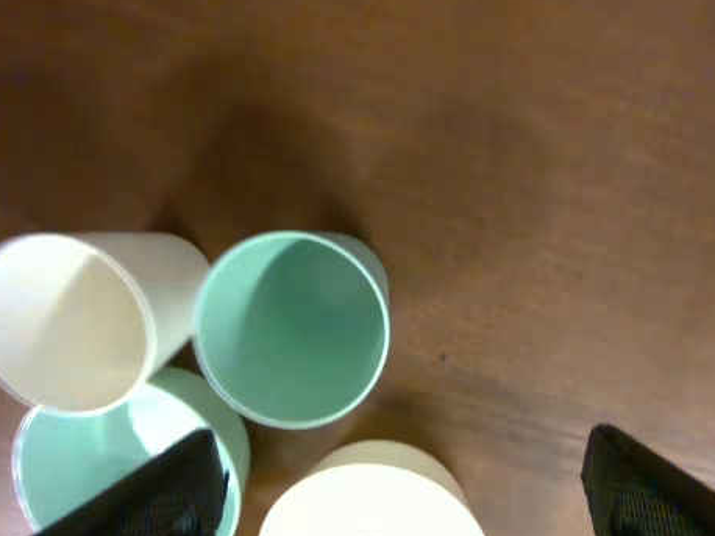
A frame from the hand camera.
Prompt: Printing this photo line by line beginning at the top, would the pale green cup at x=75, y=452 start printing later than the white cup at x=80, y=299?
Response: Yes.

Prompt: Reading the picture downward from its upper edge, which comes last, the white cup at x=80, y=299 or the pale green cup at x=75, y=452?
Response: The pale green cup.

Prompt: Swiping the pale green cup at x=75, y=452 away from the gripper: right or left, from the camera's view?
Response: Left.

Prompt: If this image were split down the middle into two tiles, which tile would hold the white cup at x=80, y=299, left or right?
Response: Left.

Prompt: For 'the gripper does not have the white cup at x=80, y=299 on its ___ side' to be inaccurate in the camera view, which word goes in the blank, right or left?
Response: Left.

